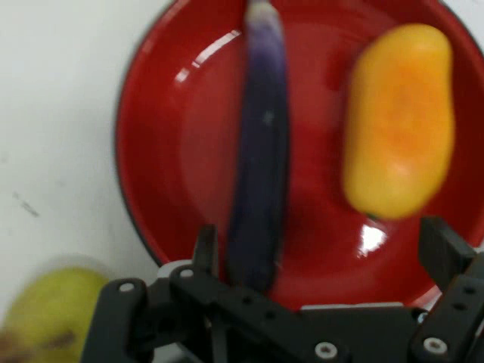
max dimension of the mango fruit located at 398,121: 109 millimetres
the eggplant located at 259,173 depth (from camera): 292 millimetres
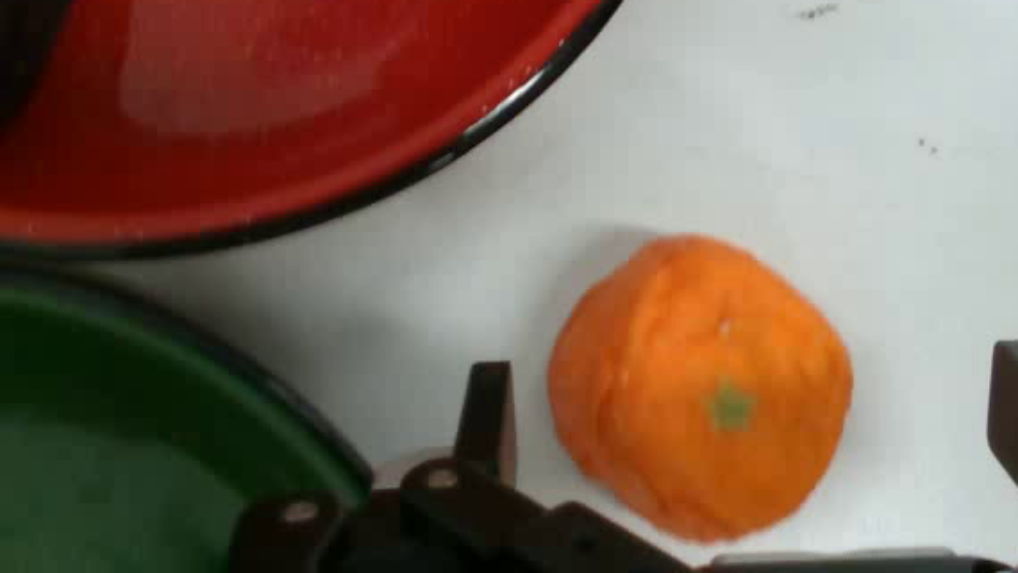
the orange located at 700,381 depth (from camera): 216 millimetres
